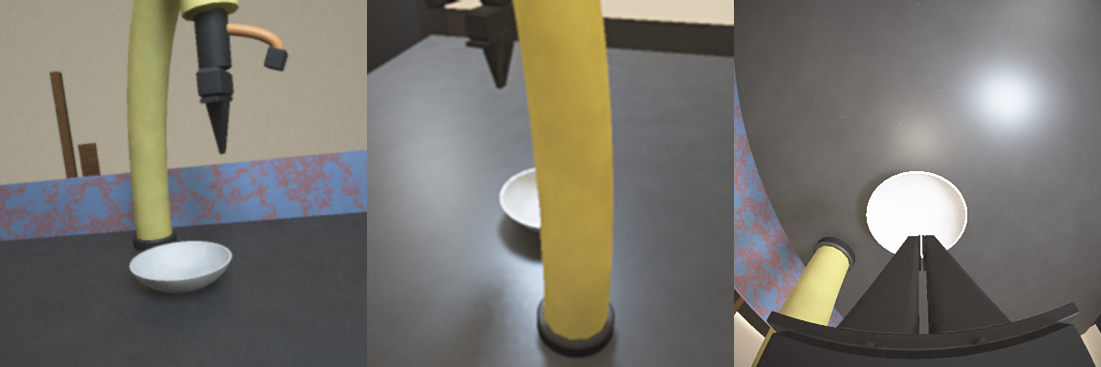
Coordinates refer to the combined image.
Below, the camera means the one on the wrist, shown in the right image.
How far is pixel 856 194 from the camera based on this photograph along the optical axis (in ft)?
1.046

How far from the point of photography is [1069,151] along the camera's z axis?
0.934 feet

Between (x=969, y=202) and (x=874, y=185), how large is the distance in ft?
0.531

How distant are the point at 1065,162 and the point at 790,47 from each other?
0.531 meters

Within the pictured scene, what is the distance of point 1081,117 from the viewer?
0.261 m

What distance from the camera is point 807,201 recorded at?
32.6 cm

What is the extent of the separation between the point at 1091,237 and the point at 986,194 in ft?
1.208

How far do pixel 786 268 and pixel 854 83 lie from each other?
2.075ft

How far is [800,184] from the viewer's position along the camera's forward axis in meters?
0.314

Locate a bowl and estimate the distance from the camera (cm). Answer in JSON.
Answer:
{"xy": [915, 210], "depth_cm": 32.3}

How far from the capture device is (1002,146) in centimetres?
28.7

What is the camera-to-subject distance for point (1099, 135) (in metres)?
0.269

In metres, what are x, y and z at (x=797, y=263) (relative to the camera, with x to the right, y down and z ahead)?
(-0.446, 0.300, 0.594)

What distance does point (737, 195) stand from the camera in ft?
1.293

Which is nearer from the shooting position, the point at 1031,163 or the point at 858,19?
the point at 858,19

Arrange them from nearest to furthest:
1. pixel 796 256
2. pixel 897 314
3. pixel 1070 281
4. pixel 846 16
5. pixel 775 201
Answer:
pixel 897 314, pixel 846 16, pixel 775 201, pixel 1070 281, pixel 796 256

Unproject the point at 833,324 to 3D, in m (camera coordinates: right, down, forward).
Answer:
(-0.370, 0.636, 0.664)
